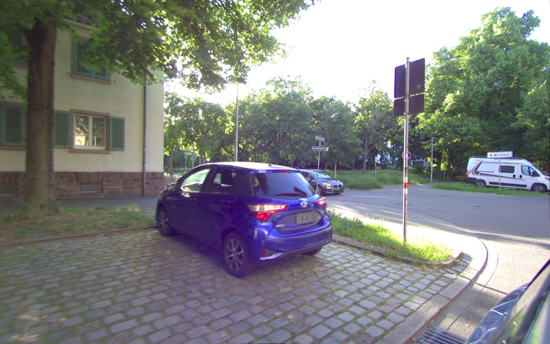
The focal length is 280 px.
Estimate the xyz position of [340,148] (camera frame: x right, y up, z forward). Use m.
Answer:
(6.16, 1.76, 25.48)

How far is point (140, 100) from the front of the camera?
41.0ft

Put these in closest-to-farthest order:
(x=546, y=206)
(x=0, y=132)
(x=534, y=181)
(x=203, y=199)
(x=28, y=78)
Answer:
(x=203, y=199) → (x=28, y=78) → (x=0, y=132) → (x=546, y=206) → (x=534, y=181)

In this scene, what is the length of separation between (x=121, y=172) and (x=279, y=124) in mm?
21998

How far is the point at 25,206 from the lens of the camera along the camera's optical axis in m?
6.20

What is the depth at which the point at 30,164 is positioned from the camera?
6359mm

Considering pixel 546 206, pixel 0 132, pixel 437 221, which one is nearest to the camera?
pixel 437 221

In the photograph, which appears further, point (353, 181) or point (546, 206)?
point (353, 181)

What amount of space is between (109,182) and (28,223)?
6.12m

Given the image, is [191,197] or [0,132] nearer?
[191,197]

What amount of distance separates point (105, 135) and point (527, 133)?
34.4 meters

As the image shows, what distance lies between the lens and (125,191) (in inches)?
476

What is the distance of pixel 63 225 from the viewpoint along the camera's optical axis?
5.90m

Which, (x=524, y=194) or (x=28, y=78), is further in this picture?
(x=524, y=194)

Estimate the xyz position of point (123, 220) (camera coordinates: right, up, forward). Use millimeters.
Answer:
(-3348, -1123, 6427)

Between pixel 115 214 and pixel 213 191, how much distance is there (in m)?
4.07

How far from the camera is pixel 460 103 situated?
2998 cm

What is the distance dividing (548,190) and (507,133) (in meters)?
9.74

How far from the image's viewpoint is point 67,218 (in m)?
6.46

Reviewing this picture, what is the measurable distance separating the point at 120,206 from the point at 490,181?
25.7m

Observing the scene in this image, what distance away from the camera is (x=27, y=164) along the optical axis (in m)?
6.36

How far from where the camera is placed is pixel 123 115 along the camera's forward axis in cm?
1203

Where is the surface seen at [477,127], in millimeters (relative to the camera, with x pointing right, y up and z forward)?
(18807, 3560, 25869)
